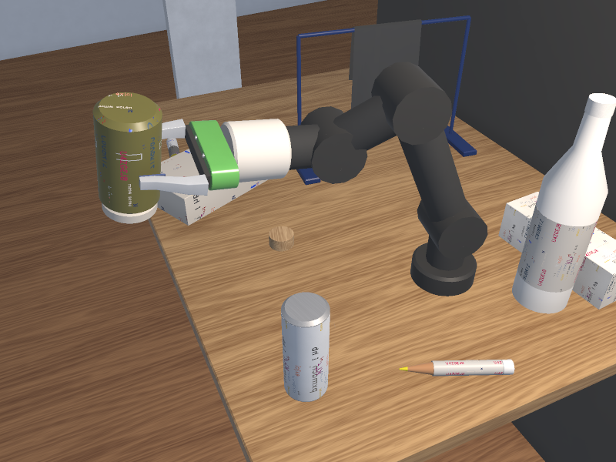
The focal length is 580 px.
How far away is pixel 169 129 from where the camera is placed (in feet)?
2.25

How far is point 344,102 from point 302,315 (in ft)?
2.78

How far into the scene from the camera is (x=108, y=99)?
59.6 cm

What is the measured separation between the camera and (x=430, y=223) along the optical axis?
79.0 centimetres

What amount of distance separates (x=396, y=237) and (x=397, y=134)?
1.029 ft

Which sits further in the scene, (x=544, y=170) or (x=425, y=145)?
(x=544, y=170)

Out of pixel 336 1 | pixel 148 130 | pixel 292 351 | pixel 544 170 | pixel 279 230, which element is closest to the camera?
pixel 148 130

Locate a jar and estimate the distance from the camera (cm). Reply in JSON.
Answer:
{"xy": [127, 155], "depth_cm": 59.3}

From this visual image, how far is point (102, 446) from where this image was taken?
1.35m

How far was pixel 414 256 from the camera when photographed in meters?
0.85

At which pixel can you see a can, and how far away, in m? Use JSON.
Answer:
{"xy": [306, 346], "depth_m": 0.622}

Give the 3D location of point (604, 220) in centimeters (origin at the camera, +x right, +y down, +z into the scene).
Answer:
(50.1, -1.8, 97.7)

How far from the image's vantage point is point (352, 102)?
3.551 ft

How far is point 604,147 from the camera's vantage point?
95.6cm

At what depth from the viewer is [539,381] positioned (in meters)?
0.71

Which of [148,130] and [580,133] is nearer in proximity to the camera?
[148,130]

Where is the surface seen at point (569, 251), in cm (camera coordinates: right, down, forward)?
(33.2, 2.6, 73.5)

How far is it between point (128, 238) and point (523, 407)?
1.57 meters

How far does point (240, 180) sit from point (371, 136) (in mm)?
164
